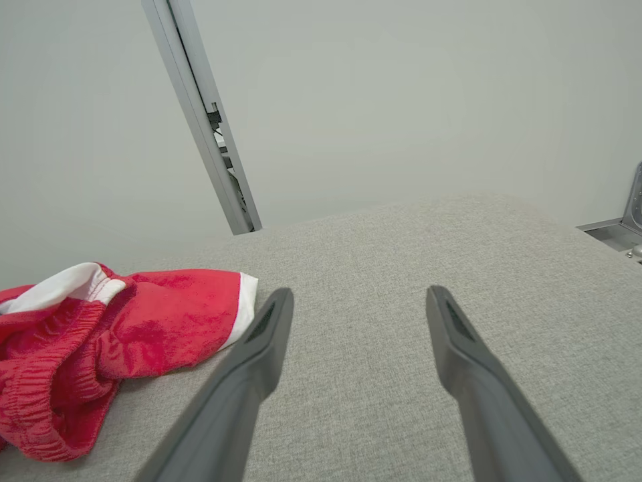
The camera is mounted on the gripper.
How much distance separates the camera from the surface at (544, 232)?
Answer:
~30.8cm
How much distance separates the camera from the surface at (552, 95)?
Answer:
~65.0cm
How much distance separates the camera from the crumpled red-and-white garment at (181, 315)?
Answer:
~24.2cm
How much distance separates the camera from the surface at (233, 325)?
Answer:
~24.8cm
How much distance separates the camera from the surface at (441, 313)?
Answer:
~9.2cm
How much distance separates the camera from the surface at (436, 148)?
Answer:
~69.1cm
